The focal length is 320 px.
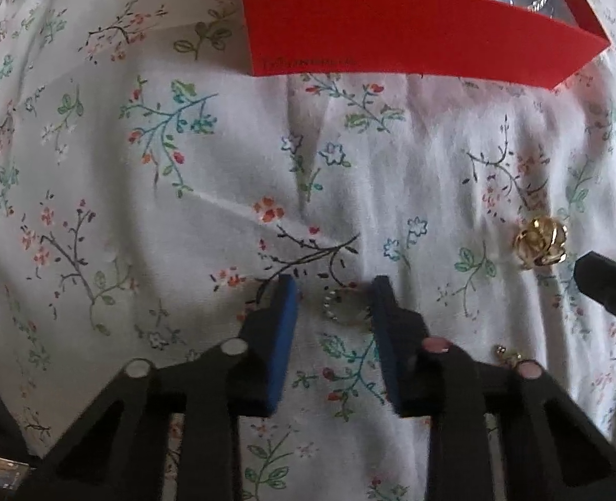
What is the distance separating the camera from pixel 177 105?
0.117 metres

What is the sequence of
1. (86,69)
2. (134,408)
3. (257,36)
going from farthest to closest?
1. (86,69)
2. (257,36)
3. (134,408)

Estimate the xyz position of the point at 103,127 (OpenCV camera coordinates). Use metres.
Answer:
(-0.097, -0.053, 0.120)

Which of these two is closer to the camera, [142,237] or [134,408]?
[134,408]

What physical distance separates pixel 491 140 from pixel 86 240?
194mm

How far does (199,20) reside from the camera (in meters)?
0.121

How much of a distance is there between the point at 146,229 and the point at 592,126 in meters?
0.250

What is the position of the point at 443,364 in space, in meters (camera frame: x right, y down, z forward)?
(0.033, 0.029, 0.071)

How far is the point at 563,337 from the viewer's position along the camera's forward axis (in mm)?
125

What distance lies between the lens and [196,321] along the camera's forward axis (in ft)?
0.394

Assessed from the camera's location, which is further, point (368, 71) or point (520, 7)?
point (368, 71)

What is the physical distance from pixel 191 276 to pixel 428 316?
0.098 m

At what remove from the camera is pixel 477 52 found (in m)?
0.108

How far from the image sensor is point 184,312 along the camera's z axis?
0.120 metres

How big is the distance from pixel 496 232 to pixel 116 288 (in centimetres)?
17.0

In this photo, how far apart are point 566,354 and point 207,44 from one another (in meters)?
0.239

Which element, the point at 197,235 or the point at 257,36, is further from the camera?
the point at 197,235

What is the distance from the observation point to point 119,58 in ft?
0.381

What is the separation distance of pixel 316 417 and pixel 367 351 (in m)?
0.035

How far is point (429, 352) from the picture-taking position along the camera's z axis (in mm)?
77

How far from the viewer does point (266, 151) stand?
0.400ft

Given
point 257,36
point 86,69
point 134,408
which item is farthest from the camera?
point 86,69

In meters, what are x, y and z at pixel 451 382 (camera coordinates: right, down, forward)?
(0.032, 0.032, 0.065)
